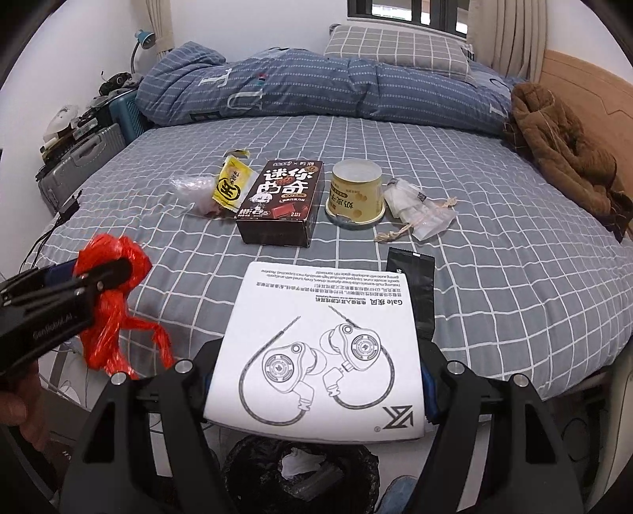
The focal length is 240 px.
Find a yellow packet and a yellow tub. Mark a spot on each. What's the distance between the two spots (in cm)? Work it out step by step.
Yellow packet: at (232, 184), depth ≈ 34.9 cm
Yellow tub: at (356, 194), depth ≈ 29.3 cm
Gap across the image ≈ 18.6 cm
Depth gap = 34.9 − 29.3 = 5.6 cm
Straight-line distance = √(gap across the image² + depth gap²) = √(18.6² + 5.6²) = 19.4 cm
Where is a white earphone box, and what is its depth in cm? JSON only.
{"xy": [321, 352], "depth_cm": 7.5}
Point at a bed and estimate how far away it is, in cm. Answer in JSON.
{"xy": [514, 277], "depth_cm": 26.2}
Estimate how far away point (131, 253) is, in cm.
13.1
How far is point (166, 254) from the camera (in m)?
0.291
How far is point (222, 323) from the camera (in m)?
0.225
